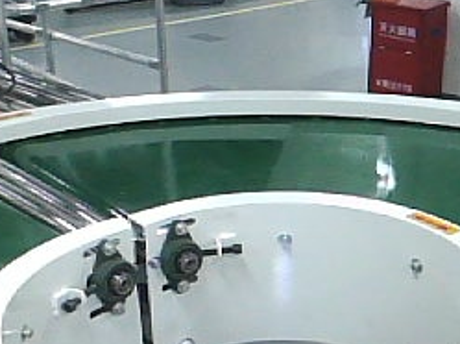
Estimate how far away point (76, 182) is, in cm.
149.3
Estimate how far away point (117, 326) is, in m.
1.236
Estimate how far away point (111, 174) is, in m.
1.509
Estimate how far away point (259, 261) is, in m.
1.332
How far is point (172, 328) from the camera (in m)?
1.313
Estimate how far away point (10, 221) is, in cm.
132.8
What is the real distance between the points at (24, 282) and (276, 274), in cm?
39.4
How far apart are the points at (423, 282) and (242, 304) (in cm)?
28.2
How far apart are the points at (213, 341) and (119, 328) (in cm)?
17.1
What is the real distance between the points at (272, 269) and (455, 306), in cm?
29.2
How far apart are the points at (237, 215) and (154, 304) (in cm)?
17.4
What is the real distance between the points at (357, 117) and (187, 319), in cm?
64.4
